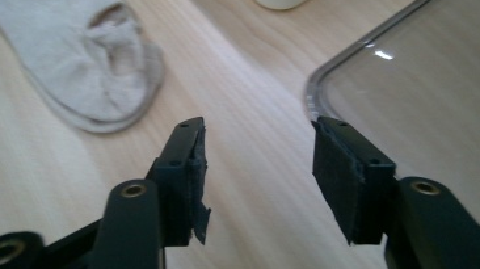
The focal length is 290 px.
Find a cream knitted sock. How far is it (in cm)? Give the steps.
Pixel: (64, 19)
Edges: (27, 71), (122, 2)
Span in pixels = sqrt((122 - 27)**2 + (71 - 2)**2) = 117 px
Physical span ~ 8.9 cm
Depth = focal length * physical span / span in pixels = 290 * 8.9 / 117 = 22.1 cm
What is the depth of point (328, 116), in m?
0.194
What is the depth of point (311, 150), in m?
0.184
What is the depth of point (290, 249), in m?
0.161
